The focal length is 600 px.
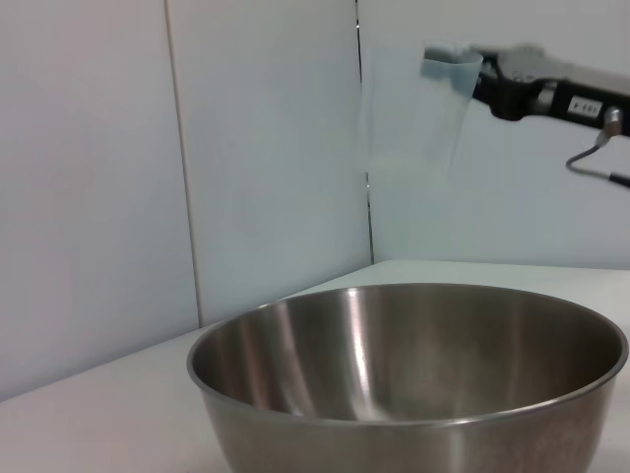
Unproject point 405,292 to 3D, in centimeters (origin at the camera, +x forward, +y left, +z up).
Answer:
(39.7, -6.4, -3.5)

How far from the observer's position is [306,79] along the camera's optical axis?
0.844 metres

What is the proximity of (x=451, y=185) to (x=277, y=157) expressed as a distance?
28.8 cm

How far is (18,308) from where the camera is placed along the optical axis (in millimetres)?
523

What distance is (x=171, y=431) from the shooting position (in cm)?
42.6

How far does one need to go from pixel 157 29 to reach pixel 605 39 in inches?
21.47

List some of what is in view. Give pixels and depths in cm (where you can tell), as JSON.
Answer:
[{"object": "bowl", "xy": [413, 394], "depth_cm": 38.4}, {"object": "clear grain cup", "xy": [413, 117]}]

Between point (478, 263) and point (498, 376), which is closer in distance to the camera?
point (498, 376)

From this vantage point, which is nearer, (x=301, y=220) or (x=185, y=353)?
(x=185, y=353)

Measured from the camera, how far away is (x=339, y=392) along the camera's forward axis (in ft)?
1.260

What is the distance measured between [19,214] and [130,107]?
15.6cm

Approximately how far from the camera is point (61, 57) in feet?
1.791

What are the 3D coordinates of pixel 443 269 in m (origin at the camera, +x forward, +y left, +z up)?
(0.891, -0.200, -0.045)

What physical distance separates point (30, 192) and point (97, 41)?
0.160m

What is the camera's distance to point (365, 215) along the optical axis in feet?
3.231

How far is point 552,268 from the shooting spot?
32.82 inches

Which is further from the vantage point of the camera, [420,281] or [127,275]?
[420,281]

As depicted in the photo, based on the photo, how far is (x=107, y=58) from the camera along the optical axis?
58.3cm
